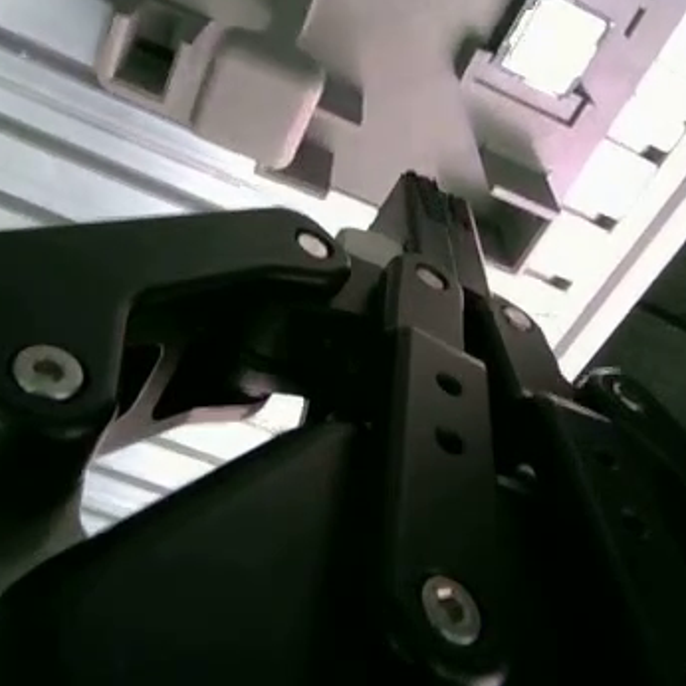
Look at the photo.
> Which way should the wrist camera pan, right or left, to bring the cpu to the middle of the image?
right
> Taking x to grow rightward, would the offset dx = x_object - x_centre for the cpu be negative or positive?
positive
